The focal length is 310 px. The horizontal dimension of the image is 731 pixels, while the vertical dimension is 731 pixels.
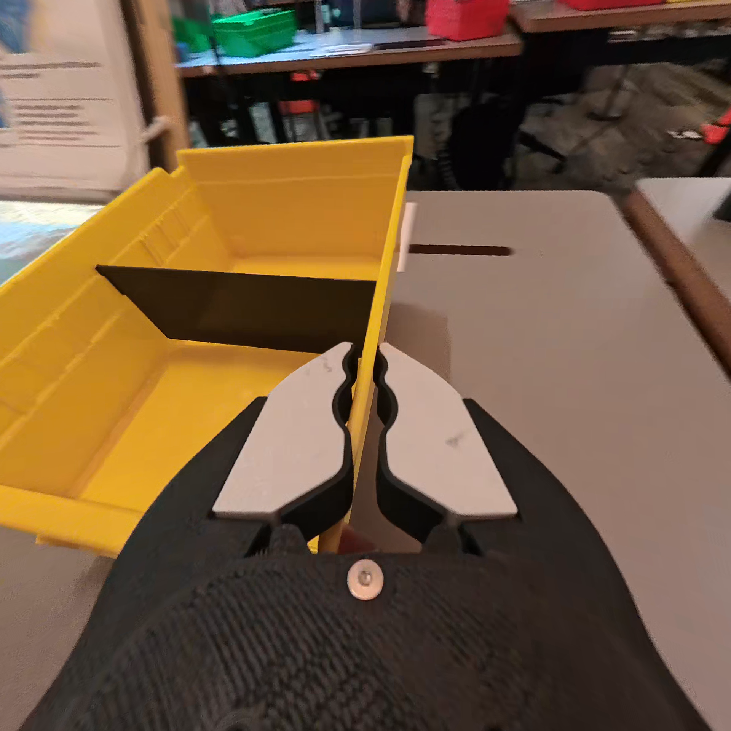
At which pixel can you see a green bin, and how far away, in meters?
[257,31], 1.229 meters

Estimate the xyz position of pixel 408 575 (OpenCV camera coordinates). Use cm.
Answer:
(0.7, 3.5, 5.1)

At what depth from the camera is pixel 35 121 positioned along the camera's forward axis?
1.048 feet

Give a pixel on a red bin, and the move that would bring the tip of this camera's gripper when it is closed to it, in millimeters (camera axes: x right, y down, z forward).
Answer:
(466, 18), offset (365, -1242, 959)

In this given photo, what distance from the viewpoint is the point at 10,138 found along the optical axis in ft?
1.083

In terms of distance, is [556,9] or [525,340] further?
[556,9]

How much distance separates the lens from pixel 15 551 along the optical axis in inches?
8.58

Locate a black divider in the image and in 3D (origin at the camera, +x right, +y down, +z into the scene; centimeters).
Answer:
[253,306], at (-7.8, -4.1, 21.4)

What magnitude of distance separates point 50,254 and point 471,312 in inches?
13.31

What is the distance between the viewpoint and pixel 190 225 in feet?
0.928

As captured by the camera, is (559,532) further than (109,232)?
No

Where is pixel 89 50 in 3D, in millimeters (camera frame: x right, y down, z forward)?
(-257, -293, 286)

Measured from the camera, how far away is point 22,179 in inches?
13.51

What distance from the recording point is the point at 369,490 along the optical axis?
226mm

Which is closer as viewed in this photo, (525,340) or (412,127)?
(525,340)

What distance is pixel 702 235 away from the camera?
0.356m

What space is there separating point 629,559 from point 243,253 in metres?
0.408

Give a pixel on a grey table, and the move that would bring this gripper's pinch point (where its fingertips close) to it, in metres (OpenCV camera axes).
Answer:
(554, 356), offset (0.177, -0.001, 0.144)

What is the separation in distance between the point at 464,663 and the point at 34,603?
11.77 inches

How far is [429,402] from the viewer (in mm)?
93

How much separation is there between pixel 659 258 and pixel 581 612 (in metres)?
0.494

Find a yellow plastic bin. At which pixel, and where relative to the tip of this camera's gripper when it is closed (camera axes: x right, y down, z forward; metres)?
(130, 415), offset (-0.174, 0.045, 0.083)
